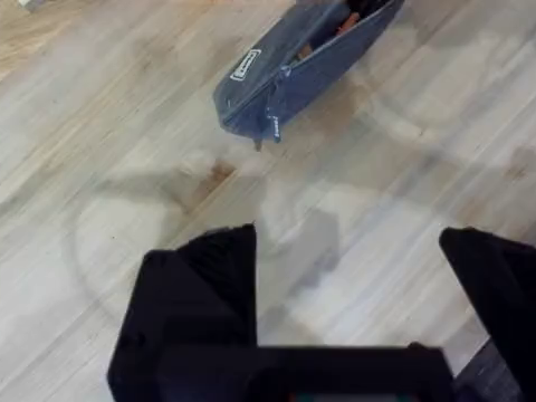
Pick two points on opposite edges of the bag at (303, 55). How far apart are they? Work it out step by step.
True size ≈ 8.3 cm
Edges: (274, 26), (332, 83)
Size in the image = √((332 - 274)² + (83 - 26)²) = 81 px
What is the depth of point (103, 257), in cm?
42.3
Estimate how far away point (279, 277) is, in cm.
45.3
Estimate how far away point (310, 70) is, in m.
0.383
